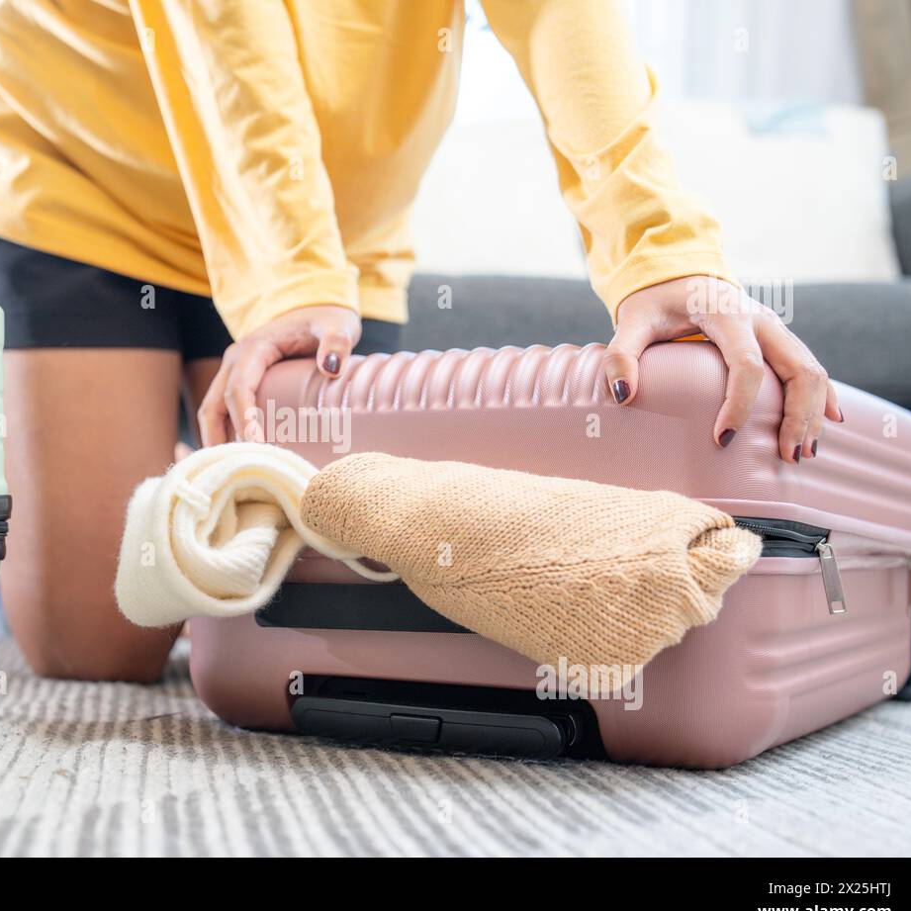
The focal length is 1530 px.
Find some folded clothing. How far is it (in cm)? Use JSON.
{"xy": [537, 553], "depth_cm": 92.9}
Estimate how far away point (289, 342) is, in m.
1.139
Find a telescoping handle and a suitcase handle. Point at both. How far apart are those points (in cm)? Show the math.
Telescoping handle: at (430, 727), depth ~ 102.2 cm
Suitcase handle: at (443, 718), depth ~ 101.8 cm
Gap in the image plane ~ 1.1 cm
Depth gap = 102.2 - 101.8 = 0.4 cm
Distance = sqrt(gap in the image plane**2 + depth gap**2) = sqrt(1.1**2 + 0.4**2) = 1.2 cm
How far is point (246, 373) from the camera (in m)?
1.118
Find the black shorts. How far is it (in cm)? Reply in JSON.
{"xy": [95, 302], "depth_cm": 142.8}
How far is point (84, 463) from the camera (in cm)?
143.4
